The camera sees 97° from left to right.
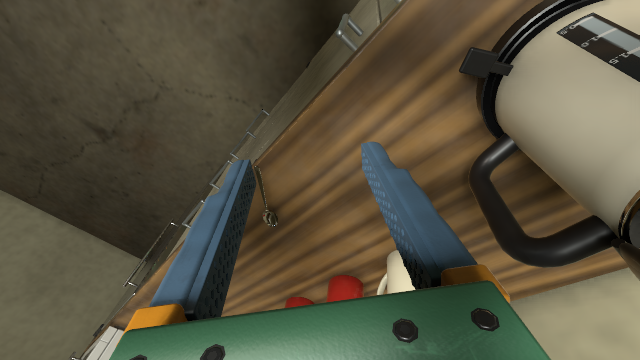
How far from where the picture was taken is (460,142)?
391mm

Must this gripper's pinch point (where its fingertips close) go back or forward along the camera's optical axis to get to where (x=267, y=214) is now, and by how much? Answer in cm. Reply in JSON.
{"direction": "forward", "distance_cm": 36.8}

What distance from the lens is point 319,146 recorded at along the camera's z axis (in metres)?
0.428

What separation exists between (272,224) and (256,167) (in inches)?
5.27

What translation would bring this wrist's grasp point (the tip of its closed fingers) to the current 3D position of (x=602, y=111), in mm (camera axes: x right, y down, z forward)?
(202, -38, 27)

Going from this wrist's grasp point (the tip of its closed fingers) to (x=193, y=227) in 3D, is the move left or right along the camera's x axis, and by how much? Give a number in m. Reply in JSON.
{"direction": "left", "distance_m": 0.042}

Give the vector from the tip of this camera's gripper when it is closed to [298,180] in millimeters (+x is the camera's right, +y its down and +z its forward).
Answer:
(-29, 10, 309)

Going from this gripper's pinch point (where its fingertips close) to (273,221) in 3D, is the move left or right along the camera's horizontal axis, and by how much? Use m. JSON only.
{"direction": "left", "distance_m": 0.082}

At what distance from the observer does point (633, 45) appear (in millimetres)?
200

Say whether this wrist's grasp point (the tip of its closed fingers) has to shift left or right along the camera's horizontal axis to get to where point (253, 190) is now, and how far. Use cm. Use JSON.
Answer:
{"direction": "left", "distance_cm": 3.0}

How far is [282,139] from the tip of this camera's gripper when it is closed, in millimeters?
271

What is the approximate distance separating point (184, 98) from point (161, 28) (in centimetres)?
32.0

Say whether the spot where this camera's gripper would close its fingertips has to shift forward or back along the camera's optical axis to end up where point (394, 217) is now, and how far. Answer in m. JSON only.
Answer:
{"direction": "back", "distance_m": 0.063}

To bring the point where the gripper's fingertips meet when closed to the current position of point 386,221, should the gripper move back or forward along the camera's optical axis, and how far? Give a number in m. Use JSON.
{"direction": "back", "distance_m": 0.047}

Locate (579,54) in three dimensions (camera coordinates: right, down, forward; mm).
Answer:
(207, -100, 227)

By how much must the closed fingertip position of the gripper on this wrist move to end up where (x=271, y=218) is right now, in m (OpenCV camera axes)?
(-0.085, 0.083, 0.375)

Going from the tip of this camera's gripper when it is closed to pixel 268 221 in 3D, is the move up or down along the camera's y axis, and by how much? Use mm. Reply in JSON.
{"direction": "down", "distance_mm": 89}

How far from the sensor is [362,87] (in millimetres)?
362

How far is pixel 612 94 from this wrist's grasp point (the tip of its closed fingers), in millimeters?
214
